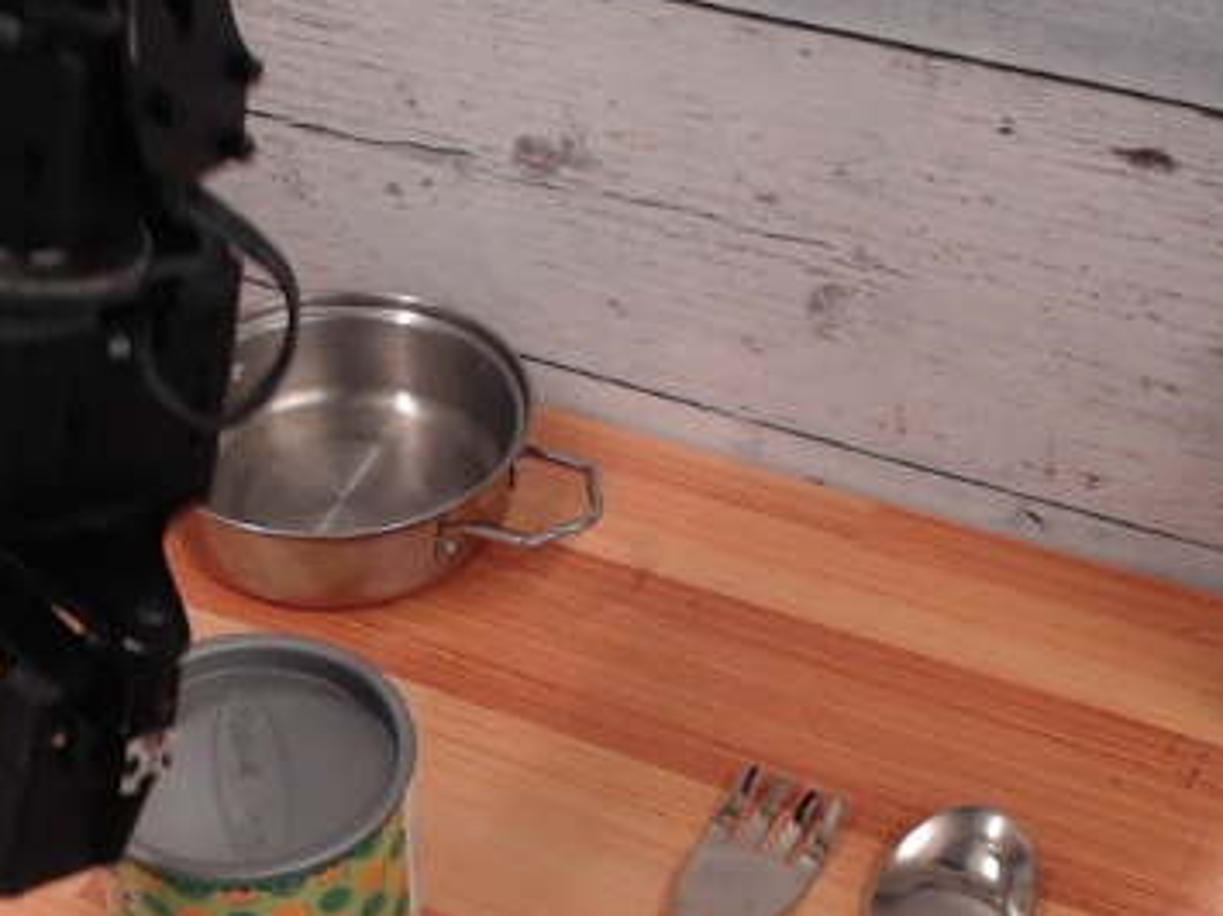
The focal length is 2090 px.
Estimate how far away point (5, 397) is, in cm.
32.1
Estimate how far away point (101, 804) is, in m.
0.36
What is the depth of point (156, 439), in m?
0.34
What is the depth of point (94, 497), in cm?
34.4
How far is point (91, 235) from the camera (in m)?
0.32
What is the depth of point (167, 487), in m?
0.35
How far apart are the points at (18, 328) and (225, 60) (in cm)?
5.1
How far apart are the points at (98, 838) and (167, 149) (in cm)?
11.9
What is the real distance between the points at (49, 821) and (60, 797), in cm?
0.5
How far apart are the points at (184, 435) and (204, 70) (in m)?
0.06
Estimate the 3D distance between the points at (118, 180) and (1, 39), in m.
0.03
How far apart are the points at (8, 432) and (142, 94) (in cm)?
5.8
